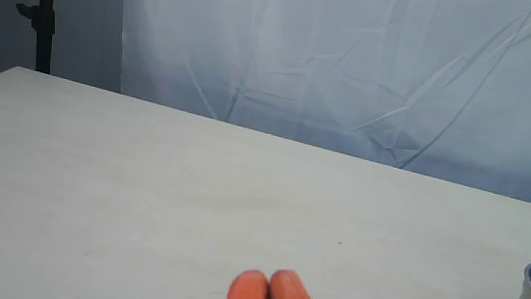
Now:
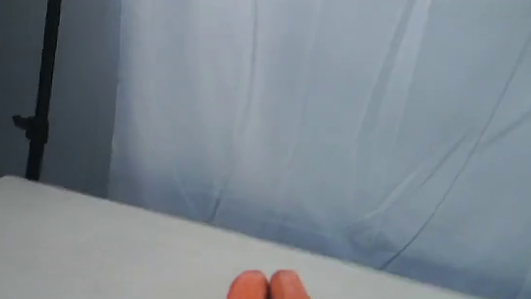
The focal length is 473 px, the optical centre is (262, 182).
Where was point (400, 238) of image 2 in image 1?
[423, 137]
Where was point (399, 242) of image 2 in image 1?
[422, 141]
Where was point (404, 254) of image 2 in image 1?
[427, 152]
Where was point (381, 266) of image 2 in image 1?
[402, 165]
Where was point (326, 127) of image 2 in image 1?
[351, 15]
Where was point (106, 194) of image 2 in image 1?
[119, 88]
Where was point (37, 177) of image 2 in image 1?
[47, 68]
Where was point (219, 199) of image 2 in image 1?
[235, 96]
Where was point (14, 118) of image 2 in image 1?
[18, 6]
